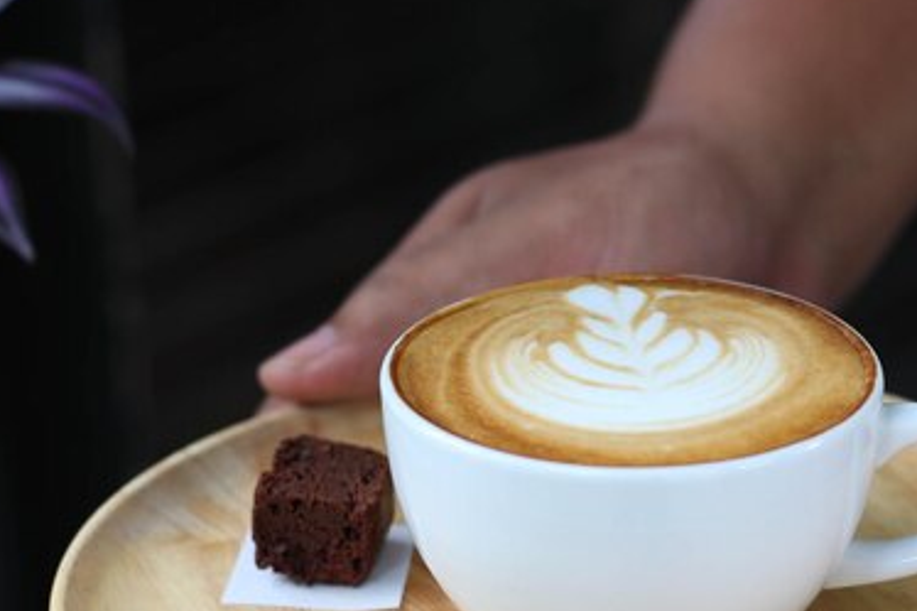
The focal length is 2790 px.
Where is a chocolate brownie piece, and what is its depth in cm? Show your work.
Position in the image: (322, 511)
Edges: (300, 580), (344, 442)
Size in the image = √((344 - 300)² + (580 - 442)²) = 145 px
Physical size ≈ 3.3 cm
Depth = focal length · physical size / size in the image = 2790 · 3.3 / 145 = 63.5 cm
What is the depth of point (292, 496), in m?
0.640
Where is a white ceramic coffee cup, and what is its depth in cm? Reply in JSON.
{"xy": [665, 541], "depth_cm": 57.7}
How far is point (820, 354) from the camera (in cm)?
63.0
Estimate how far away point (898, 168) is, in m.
0.857
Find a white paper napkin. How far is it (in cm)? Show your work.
Position in the image: (324, 595)
Edges: (226, 590), (405, 575)
Size in the image = √((405 - 226)² + (590 - 575)²) = 180 px
Physical size ≈ 4.1 cm
Depth = focal length · physical size / size in the image = 2790 · 4.1 / 180 = 63.5 cm
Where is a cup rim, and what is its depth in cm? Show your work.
Position in the image: (616, 469)
Edges: (381, 386), (881, 386)
Size in the image = 881 - 381 = 500 px
Physical size ≈ 10.9 cm
Depth = focal length · physical size / size in the image = 2790 · 10.9 / 500 = 60.8 cm
